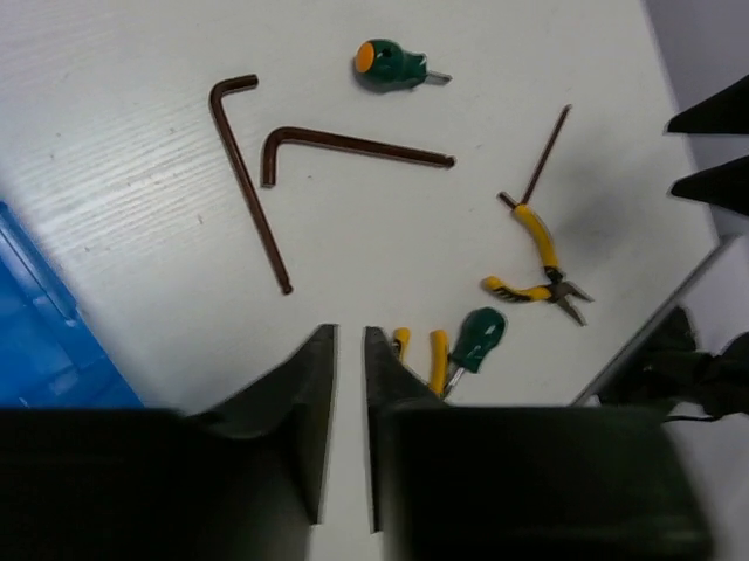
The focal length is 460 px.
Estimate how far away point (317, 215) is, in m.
0.361
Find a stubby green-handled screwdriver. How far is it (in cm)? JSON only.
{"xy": [482, 330], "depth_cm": 40.7}
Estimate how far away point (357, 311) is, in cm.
37.8
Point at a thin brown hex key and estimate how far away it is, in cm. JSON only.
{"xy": [246, 82], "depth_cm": 32.9}
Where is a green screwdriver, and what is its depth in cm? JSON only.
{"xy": [386, 64], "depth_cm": 35.7}
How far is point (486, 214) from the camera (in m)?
0.444
